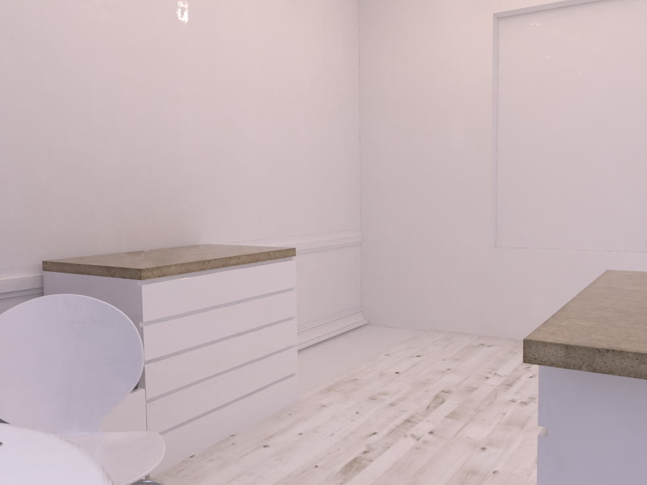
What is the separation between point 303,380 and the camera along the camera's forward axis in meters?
3.63

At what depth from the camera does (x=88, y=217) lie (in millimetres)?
2875

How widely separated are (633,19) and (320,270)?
2.85m

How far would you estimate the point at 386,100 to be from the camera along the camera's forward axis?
4954 millimetres

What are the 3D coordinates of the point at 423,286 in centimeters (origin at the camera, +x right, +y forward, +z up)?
(83, 489, -37)

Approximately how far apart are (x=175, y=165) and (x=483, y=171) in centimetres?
241

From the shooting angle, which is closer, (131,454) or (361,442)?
(131,454)

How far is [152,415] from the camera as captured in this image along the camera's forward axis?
92.5 inches

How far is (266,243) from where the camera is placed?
13.3 feet

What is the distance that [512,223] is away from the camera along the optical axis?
460cm

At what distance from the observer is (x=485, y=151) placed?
4.53 meters

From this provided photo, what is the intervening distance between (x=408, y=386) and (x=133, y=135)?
81.8 inches

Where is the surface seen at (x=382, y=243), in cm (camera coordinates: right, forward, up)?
(51, 507, -1)

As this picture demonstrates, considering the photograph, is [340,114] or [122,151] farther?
[340,114]

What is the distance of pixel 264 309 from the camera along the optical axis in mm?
2939

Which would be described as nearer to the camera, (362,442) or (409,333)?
(362,442)

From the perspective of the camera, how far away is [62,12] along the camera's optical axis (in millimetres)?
2730

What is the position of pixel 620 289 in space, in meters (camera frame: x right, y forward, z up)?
(0.83, 1.63, -0.13)

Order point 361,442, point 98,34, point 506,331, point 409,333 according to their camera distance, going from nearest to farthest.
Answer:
point 361,442, point 98,34, point 506,331, point 409,333

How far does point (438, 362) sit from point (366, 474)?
1.68 meters

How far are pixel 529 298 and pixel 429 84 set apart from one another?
1.87m

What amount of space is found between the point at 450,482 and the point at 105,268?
5.29 ft

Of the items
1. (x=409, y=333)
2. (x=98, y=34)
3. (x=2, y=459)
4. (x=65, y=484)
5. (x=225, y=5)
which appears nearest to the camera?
(x=65, y=484)
